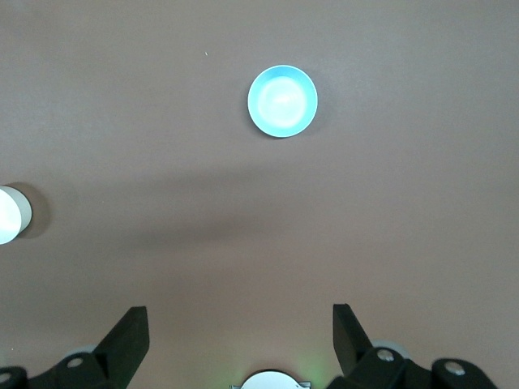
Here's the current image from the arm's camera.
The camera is 0.60m above the tabletop.
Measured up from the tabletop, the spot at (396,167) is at 0.00m.
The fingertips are 0.46m off the tabletop.
